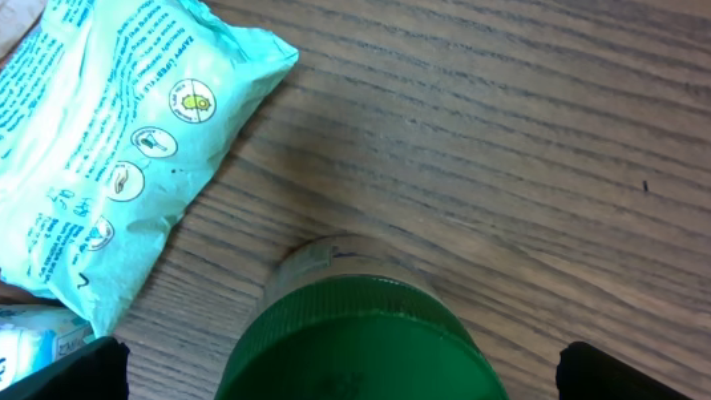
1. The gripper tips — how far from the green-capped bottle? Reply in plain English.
The green-capped bottle is 0.5 inches away.
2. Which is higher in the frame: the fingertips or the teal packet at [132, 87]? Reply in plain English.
The teal packet at [132, 87] is higher in the frame.
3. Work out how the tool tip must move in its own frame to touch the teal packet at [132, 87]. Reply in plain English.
2.4 inches left, 2.0 inches up and 2.0 inches forward to reach the teal packet at [132, 87].
